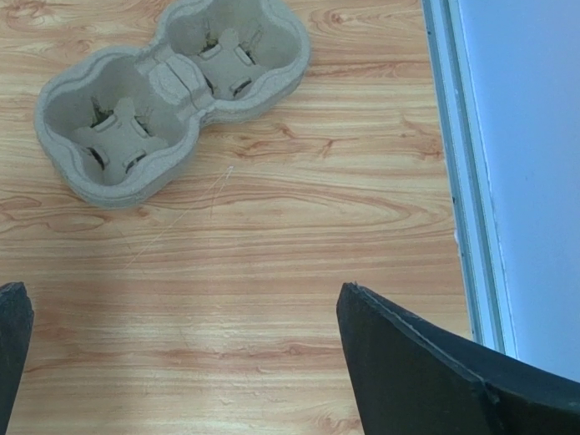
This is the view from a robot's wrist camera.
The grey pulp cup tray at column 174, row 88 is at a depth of 38 cm.
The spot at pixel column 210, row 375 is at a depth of 40 cm.
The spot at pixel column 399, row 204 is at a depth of 48 cm.
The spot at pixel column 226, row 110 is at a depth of 39 cm.
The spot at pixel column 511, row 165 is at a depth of 55 cm.
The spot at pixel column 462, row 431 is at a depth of 9 cm.
